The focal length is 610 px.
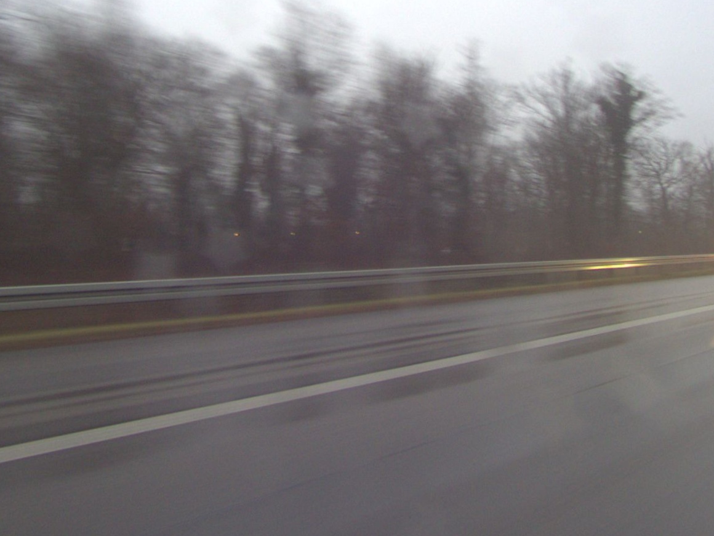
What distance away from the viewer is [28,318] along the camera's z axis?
41.2 feet

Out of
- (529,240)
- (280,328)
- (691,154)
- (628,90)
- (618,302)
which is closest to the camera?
(280,328)

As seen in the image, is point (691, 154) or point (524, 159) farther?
point (691, 154)

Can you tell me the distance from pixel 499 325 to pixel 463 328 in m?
0.76

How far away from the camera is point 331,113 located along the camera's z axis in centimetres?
3506

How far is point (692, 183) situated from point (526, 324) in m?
76.7

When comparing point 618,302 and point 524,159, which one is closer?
point 618,302

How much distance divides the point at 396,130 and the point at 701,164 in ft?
197

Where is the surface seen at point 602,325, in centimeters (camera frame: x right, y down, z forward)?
(398, 88, 1017)

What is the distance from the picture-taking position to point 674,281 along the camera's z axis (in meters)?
19.6

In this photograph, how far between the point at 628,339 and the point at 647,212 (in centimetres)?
5212

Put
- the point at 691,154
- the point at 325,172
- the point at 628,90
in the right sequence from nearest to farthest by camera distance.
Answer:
the point at 325,172
the point at 628,90
the point at 691,154

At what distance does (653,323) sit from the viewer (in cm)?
1049

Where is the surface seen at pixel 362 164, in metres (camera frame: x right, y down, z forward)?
(0.30, -5.21, 31.85)

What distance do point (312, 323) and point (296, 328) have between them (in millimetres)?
465

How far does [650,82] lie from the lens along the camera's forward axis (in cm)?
5809

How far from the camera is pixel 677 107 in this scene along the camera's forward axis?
56.3 meters

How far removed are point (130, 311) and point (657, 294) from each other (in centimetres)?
1279

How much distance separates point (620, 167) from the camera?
5919 cm

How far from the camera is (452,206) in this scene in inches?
1698

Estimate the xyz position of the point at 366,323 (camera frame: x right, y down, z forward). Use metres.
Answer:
(0.15, 0.87, 10.22)

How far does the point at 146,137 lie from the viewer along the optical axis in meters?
26.6

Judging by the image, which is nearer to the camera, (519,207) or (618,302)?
(618,302)
